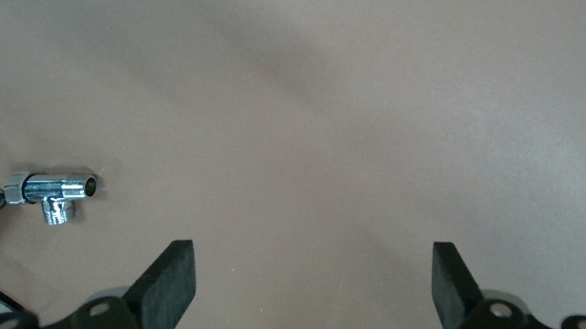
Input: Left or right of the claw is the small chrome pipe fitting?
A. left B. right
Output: A.
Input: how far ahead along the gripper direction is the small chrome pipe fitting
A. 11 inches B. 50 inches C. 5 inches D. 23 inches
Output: C.
